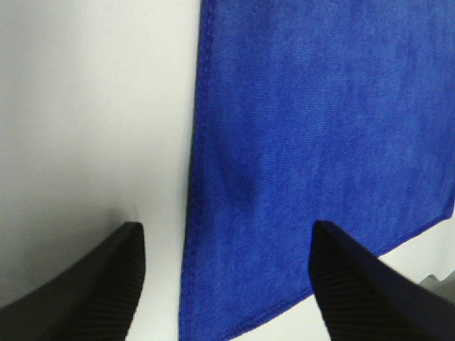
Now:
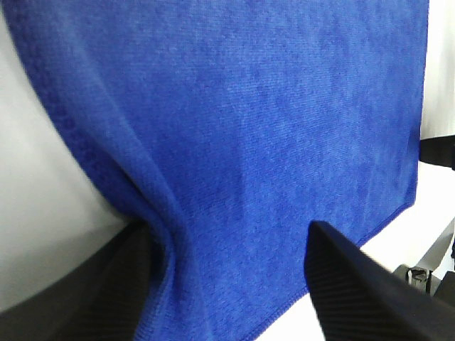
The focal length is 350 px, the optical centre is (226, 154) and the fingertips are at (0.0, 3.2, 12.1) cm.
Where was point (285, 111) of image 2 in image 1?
[363, 105]
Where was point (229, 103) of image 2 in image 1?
[326, 89]
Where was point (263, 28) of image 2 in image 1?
[358, 33]
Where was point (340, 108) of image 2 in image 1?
[403, 113]
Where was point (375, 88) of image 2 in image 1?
[432, 102]
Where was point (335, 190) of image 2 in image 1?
[390, 184]
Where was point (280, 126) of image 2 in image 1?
[358, 116]
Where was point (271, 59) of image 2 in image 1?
[360, 59]
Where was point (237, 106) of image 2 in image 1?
[331, 93]
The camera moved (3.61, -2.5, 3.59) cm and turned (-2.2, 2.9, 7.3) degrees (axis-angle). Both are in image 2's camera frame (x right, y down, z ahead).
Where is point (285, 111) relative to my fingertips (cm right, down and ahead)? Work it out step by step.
Same point in image 1: (363, 105)
Lens distortion: small
Without the rotation = (363, 105) rotated by (2.2, -2.9, -7.3) degrees = (336, 76)
Disparity in x = 336 − 285 = 51 px
Pixels from centre = 336 − 226 = 110 px
Depth = (focal length × move right − pixels from centre × move ahead) / disparity = (350 × 3.61 − 110 × 3.59) / 51 = (1263.5 − 394.9) / 51 = 868.6 / 51 = 17.0 cm
Right of the camera = (x − centre x) × depth / focal length = (285 − 226) × 17.0 / 350 = 2.9 cm
Down from the camera = (y − centre y) × depth / focal length = (111 − 154) × 17.0 / 350 = -2.1 cm
From the fingertips = (right, down, depth) − fingertips = (2.9, -2.1, 17.0) − (0.0, 3.2, 12.1) = (2.9, -5.3, 4.9) cm
Would the fingertips close on that exact spot? no
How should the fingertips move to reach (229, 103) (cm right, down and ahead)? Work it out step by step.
Same point in image 1: (326, 89)
Lens distortion: small
Without the rotation = (326, 89) rotated by (2.2, -2.9, -7.3) degrees = (298, 65)
Disparity in x = 298 − 229 = 69 px
Pixels from centre = 298 − 226 = 72 px
Depth = (focal length × move right − pixels from centre × move ahead) / disparity = (350 × 3.61 − 72 × 3.59) / 69 = (1263.5 − 258.48) / 69 = 1005.02 / 69 = 14.6 cm
Right of the camera = (x − centre x) × depth / focal length = (229 − 226) × 14.6 / 350 = 0.1 cm
Down from the camera = (y − centre y) × depth / focal length = (103 − 154) × 14.6 / 350 = -2.1 cm
From the fingertips = (right, down, depth) − fingertips = (0.1, -2.1, 14.6) − (0.0, 3.2, 12.1) = (0.1, -5.3, 2.5) cm
Would the fingertips close on that exact spot? no
